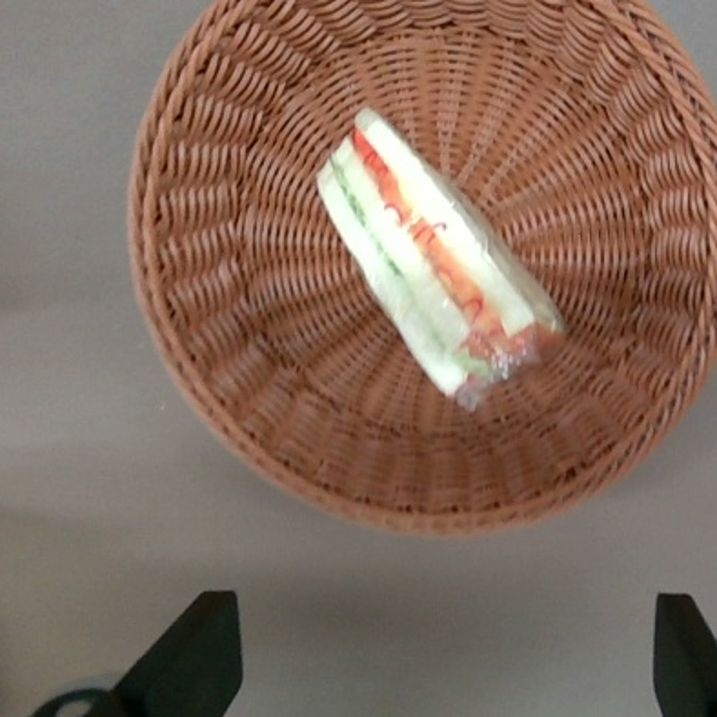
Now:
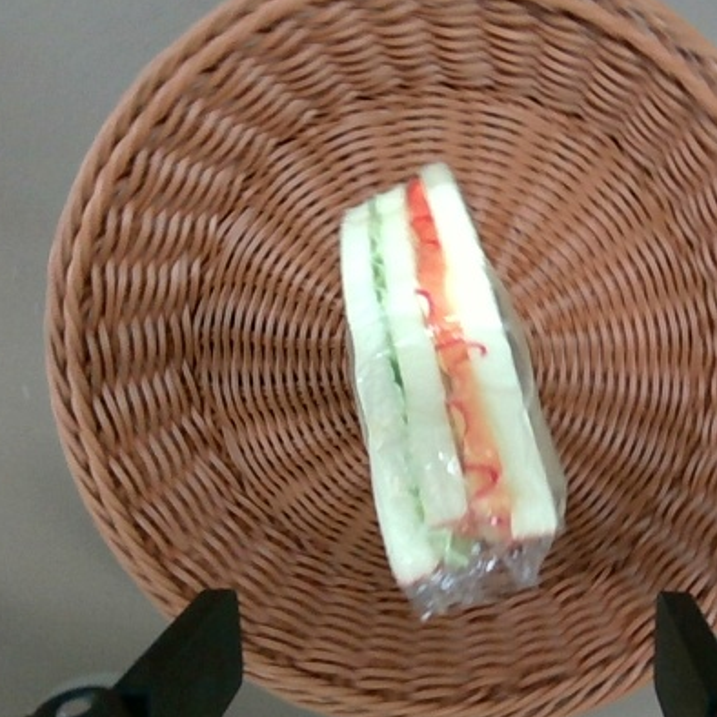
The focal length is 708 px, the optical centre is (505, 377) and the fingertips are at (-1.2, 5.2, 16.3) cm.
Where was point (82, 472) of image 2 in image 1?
[226, 436]
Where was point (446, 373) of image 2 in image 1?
[425, 252]
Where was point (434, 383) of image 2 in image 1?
[419, 261]
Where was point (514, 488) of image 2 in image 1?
[495, 304]
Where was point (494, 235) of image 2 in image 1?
[429, 143]
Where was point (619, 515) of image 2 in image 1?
[616, 312]
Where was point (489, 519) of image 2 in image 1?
[487, 331]
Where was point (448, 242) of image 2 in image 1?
[392, 163]
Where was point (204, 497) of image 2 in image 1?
[314, 425]
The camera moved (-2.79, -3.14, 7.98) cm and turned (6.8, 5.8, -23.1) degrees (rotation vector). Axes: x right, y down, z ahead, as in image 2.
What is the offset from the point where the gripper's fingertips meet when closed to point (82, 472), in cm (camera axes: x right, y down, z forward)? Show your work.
In image 1: (226, 436)
Lens distortion: small
With the camera's turn undone = (226, 436) rotated by (-6.8, -5.8, 23.1) degrees = (121, 388)
Disparity in y = 388 - 472 = -84 px
Pixels from centre = 388 - 377 = 11 px
Depth = (focal length · move down - pixels from centre · move ahead) / disparity = (708 · (-3.14) - 11 · 7.98) / (-84) = (-2223.12 - 87.78) / (-84) = -2310.9 / (-84) = 27.5 cm
Right of the camera ≈ -16.6 cm
Down from the camera ≈ 3.7 cm
Offset = (right, down, depth) - fingertips = (-16.6, 3.7, 27.5) - (-1.2, 5.2, 16.3) = (-15.4, -1.5, 11.2) cm
Is that point where the fingertips would close? no
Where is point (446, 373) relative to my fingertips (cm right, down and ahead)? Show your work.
In image 1: (425, 252)
Lens distortion: small
With the camera's turn undone = (425, 252) rotated by (-6.8, -5.8, 23.1) degrees = (394, 299)
Disparity in y = 299 - 373 = -74 px
Pixels from centre = 299 - 377 = -78 px
Depth = (focal length · move down - pixels from centre · move ahead) / disparity = (708 · (-3.14) - (-78) · 7.98) / (-74) = (-2223.12 - (-622.44)) / (-74) = -1600.68 / (-74) = 21.6 cm
Right of the camera = (x - centre x) · depth / focal length = (446 - 505) · 21.6 / 708 = -1.8 cm
Down from the camera = (y - centre y) · depth / focal length = (373 - 377) · 21.6 / 708 = -0.1 cm
Offset = (right, down, depth) - fingertips = (-1.8, -0.1, 21.6) - (-1.2, 5.2, 16.3) = (-0.6, -5.3, 5.3) cm
Is that point where the fingertips would close? no
